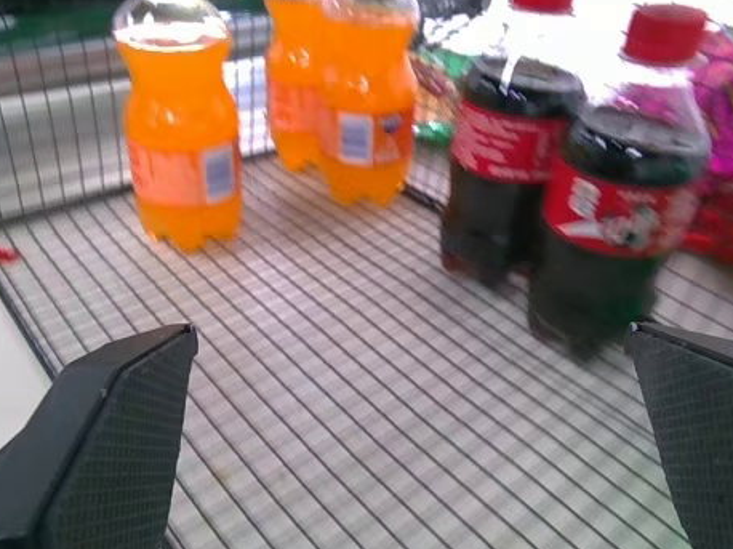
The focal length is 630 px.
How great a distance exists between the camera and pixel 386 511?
24.2cm

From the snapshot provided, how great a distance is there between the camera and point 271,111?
0.447 m

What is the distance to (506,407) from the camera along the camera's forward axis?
0.292m

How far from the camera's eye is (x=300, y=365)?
0.305 meters

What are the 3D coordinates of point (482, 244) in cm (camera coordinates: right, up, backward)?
(6.2, 1.6, -34.4)

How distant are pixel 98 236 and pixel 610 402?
306 millimetres

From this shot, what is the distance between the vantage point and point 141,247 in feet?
1.249

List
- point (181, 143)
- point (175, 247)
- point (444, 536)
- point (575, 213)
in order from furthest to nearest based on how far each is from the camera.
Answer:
point (175, 247)
point (181, 143)
point (575, 213)
point (444, 536)

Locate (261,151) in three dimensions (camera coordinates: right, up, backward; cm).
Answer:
(-8.0, 9.4, -48.8)

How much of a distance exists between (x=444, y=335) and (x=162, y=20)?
0.209 m

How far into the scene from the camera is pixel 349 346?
0.318m

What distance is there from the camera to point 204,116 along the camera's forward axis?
0.335 m

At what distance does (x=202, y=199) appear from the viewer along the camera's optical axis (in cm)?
35.4

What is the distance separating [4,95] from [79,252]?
153 mm

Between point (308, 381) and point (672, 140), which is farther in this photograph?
point (308, 381)

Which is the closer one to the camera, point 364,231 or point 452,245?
point 452,245

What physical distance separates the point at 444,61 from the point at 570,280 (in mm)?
342

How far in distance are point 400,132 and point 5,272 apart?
24.7 cm

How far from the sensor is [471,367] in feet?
1.022

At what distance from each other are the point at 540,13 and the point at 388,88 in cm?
11.3

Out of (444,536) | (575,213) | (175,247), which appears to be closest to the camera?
(444,536)

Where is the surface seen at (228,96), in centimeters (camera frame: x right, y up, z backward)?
(-7.5, 9.6, -34.6)
